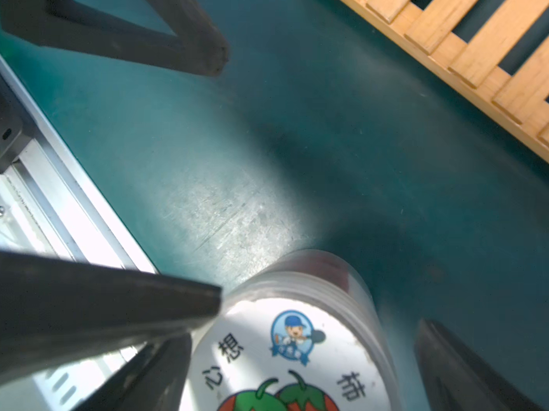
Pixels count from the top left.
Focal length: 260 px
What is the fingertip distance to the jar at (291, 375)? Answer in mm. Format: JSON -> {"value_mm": 12}
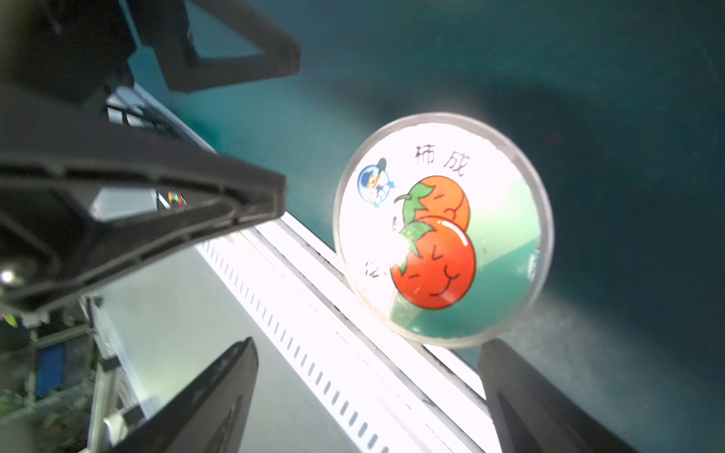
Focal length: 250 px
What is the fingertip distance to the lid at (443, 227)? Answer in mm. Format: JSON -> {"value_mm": 55}
